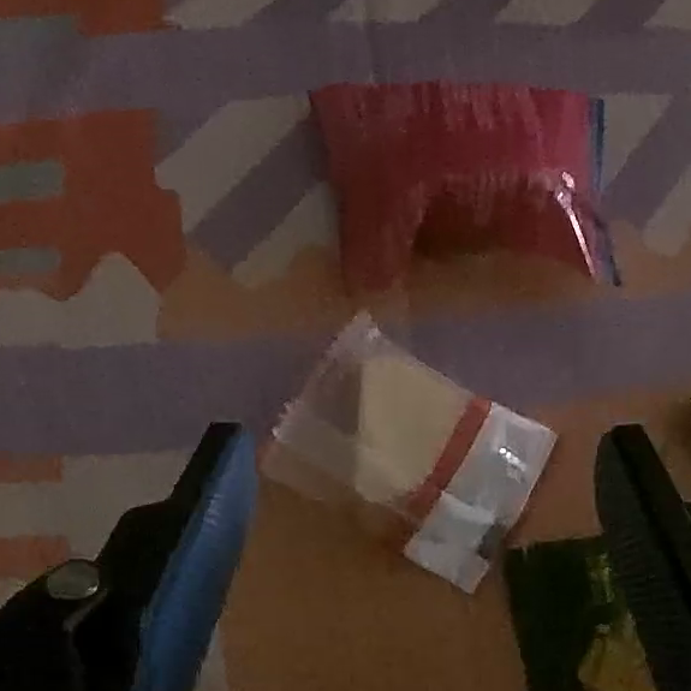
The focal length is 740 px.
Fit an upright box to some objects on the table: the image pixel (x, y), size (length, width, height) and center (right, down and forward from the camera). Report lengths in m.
red snack packet: [432, 167]; [0.070, 0.049, 0.030]; [0.027, -0.038, 0.172] m

